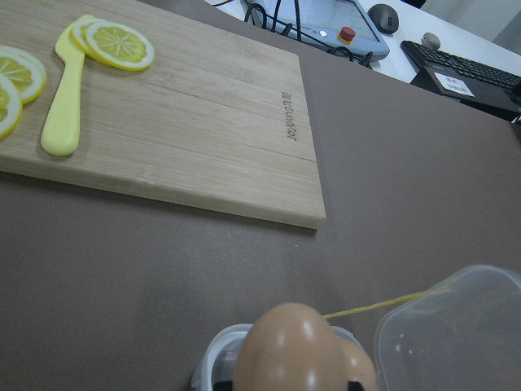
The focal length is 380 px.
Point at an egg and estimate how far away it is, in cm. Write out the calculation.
Location: (290, 352)
Edge pixels: (242, 347), (339, 347)
Apparent size = 339 − 242 = 97 px
Physical size ≈ 4.0 cm
Depth = focal length × physical size ÷ apparent size = 380 × 4.0 ÷ 97 = 15.7 cm
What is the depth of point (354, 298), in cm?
29.4
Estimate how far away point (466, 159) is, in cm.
49.3
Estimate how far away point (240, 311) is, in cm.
25.3
